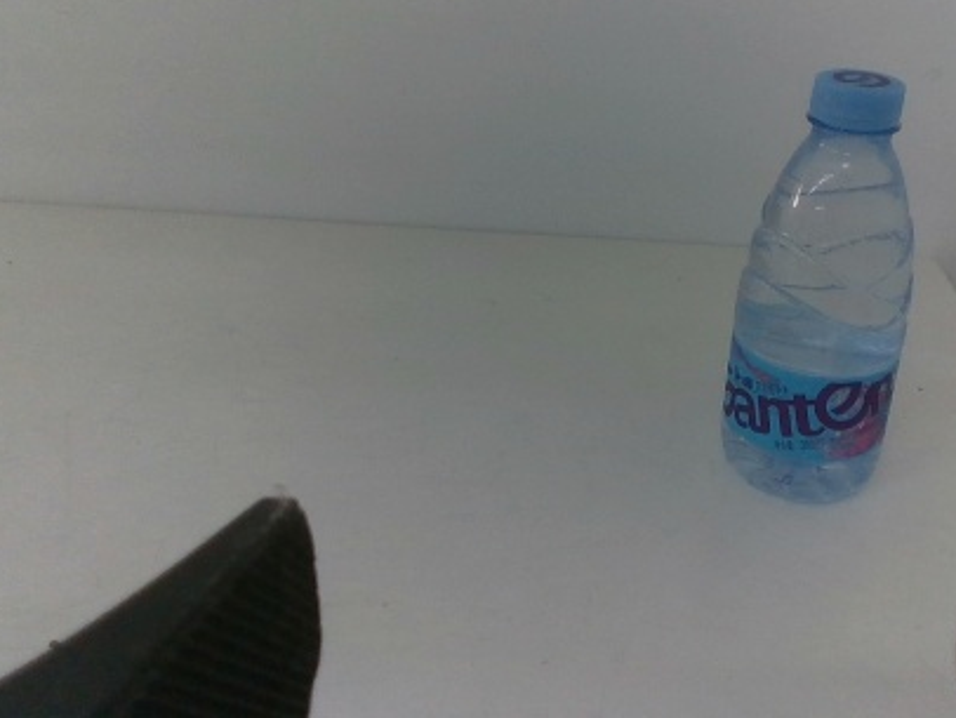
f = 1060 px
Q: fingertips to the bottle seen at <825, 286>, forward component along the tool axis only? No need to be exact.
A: Around 25 centimeters forward.
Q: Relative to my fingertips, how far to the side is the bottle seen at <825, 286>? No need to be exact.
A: That's 8 centimeters right.
